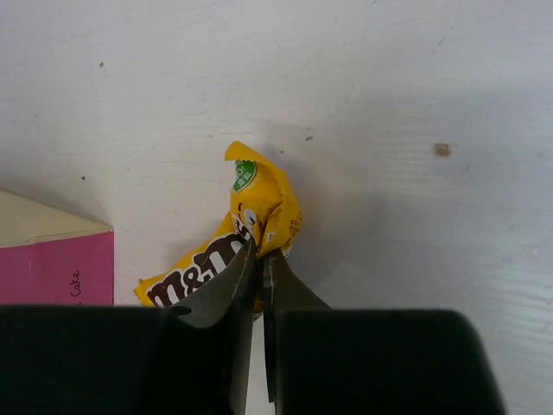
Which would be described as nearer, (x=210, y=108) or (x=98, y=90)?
(x=210, y=108)

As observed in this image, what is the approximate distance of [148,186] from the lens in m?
0.209

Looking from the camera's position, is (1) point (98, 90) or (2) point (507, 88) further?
(1) point (98, 90)

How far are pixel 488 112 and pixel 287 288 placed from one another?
0.310ft

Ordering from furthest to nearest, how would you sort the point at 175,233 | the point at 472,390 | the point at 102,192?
the point at 102,192
the point at 175,233
the point at 472,390

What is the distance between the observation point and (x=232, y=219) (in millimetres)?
154

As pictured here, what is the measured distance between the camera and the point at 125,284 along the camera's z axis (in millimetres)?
234

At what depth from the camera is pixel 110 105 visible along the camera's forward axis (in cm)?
21.6

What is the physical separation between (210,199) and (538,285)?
14.9 cm

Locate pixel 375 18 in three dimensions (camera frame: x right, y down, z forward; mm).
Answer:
(39, -76, 132)

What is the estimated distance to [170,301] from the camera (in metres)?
0.166

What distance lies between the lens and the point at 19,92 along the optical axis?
26.6 centimetres

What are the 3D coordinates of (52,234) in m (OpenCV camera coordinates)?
(-0.134, 0.013, 0.199)

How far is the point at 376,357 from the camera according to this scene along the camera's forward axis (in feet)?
0.104

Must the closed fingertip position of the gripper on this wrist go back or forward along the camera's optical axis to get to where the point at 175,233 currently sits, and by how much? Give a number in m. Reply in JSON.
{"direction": "forward", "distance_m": 0.053}

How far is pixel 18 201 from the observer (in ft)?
0.823

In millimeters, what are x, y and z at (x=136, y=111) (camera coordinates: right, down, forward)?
(-85, -62, 204)

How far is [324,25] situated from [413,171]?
2.83 inches

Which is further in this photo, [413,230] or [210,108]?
[210,108]

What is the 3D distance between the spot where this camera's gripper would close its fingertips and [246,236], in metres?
0.009

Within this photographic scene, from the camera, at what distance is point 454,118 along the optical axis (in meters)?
0.124

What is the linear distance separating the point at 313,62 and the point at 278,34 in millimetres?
23

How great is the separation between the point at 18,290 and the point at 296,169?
0.558ft

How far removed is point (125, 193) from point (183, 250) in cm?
5.9

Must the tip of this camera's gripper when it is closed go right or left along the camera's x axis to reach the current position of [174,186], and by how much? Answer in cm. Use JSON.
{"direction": "left", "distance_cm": 5.3}

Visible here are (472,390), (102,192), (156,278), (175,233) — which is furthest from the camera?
(102,192)

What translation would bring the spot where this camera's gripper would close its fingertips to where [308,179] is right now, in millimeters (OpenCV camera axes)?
(21, -32, 6)
